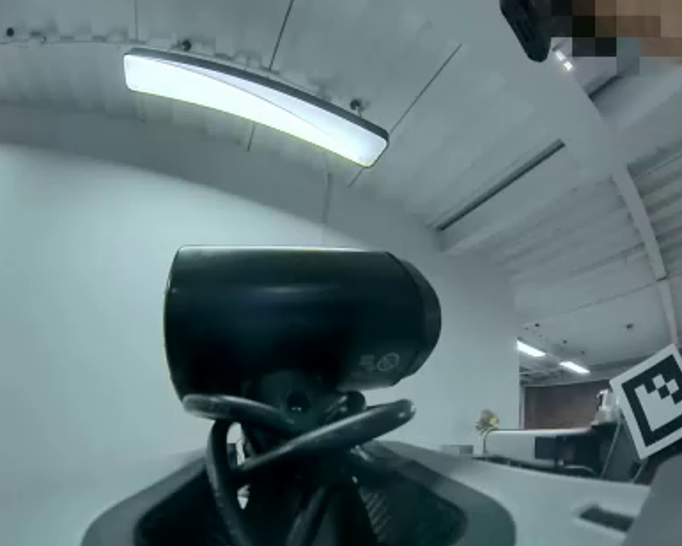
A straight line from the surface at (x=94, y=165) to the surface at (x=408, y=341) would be 180 centimetres long.
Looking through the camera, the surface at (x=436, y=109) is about 130 centimetres away.
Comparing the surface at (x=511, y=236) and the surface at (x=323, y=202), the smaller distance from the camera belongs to the surface at (x=323, y=202).
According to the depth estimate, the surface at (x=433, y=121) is 136 centimetres from the camera.
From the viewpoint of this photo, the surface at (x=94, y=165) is 110 centimetres away.
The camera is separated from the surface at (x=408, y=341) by 12 centimetres.
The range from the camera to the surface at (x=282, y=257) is 11 centimetres.
